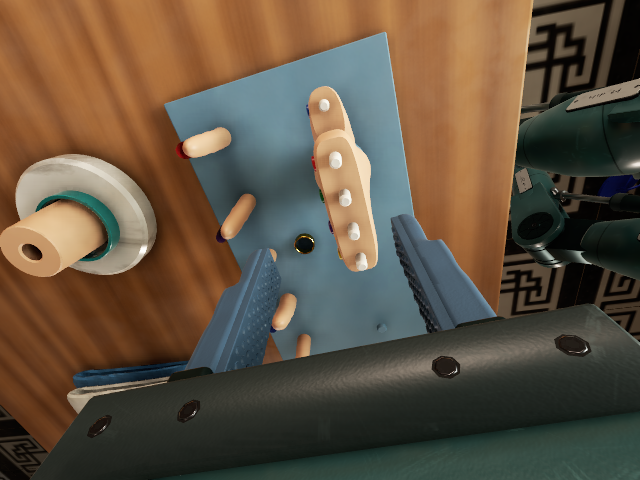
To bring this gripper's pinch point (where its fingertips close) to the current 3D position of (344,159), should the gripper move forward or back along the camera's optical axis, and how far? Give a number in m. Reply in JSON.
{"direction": "forward", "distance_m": 0.027}

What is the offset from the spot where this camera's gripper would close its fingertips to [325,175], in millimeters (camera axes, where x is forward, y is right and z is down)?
(32, -3, -43)

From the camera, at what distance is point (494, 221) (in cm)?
33.1

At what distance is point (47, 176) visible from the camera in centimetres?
29.3

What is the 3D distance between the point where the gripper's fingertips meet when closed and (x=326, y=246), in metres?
0.185

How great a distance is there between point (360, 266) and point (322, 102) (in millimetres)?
108

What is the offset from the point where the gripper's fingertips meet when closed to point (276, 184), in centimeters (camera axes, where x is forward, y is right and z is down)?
(15.4, -4.9, -6.0)

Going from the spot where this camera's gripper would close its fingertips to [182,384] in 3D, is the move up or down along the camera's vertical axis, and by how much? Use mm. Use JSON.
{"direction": "down", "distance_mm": 27}

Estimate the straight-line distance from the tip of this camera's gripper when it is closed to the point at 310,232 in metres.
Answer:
0.179

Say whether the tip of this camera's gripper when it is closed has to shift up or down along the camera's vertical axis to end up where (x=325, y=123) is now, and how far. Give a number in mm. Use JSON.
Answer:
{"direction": "up", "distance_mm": 86}

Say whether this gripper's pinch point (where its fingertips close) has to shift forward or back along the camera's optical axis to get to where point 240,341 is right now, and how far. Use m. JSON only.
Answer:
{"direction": "back", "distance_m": 0.052}

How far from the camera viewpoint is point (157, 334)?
1.368 ft

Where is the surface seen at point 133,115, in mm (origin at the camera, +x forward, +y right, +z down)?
(289, -174, -116)

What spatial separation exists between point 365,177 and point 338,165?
0.066m

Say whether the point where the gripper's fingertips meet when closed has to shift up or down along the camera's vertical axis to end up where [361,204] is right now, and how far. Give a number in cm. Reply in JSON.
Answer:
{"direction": "up", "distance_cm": 2.7}

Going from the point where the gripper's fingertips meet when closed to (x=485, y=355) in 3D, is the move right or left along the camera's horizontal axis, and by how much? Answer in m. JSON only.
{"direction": "right", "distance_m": 0.023}

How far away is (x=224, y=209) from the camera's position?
32.0 cm

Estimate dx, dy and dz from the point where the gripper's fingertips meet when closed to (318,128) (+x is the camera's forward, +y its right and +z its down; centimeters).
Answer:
(6.5, -0.7, -8.3)

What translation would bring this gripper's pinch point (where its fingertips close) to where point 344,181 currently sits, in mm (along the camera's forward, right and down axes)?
(33, 8, -40)
